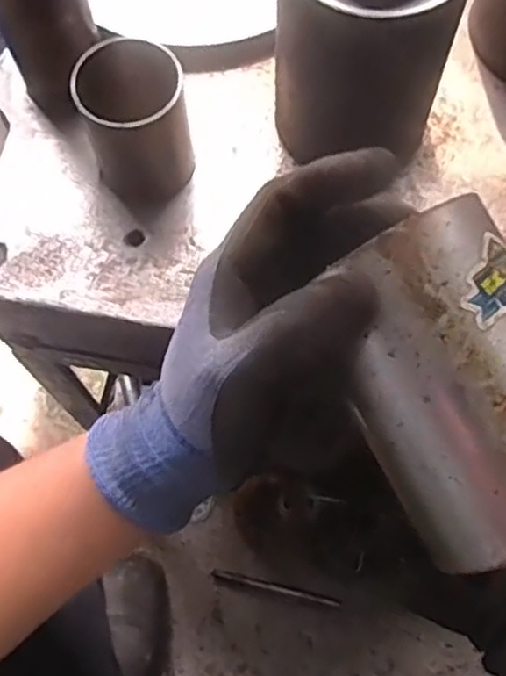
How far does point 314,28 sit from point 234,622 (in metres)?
0.658

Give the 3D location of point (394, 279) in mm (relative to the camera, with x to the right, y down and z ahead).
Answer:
(53, -22, 259)

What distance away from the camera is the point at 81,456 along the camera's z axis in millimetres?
312

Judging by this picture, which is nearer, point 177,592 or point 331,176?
point 331,176

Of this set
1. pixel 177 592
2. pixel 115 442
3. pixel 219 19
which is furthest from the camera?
pixel 177 592

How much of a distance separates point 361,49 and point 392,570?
0.596 meters

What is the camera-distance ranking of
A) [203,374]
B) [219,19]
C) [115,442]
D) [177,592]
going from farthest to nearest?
1. [177,592]
2. [219,19]
3. [115,442]
4. [203,374]

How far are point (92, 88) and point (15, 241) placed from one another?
4.77 inches

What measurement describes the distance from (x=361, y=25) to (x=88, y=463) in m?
0.273

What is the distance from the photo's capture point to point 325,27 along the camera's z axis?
389 mm

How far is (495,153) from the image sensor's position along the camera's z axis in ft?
1.692

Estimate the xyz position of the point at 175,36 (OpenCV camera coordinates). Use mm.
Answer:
(-65, -252, 592)

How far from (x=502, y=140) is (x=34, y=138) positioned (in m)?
0.352

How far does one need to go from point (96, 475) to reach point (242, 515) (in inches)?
21.61

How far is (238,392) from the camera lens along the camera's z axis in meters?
0.263

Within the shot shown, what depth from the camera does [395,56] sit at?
1.342 feet

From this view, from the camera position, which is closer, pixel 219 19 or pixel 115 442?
pixel 115 442

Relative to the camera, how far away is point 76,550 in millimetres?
311

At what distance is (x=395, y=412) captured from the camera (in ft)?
0.868

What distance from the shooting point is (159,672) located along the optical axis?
0.771 meters

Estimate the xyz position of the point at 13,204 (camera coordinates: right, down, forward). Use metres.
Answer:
(-0.176, -0.097, 0.514)

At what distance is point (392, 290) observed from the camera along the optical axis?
258mm

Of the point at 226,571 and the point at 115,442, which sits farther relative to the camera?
the point at 226,571
